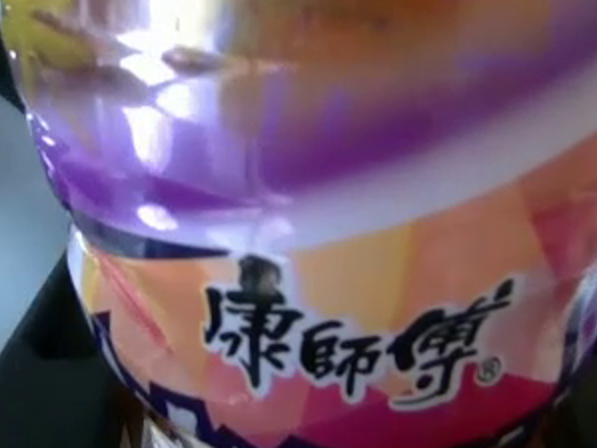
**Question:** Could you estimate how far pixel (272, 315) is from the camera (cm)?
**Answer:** Somewhere near 6.3 centimetres.

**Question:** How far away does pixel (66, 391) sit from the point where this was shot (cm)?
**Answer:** It's 7.9 centimetres away.

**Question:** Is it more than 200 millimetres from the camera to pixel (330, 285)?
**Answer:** nope

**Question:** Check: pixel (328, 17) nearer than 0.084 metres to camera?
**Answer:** yep

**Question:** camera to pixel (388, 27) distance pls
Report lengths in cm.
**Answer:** Around 5.1 centimetres.

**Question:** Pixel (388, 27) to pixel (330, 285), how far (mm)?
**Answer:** Best guess: 23 millimetres.

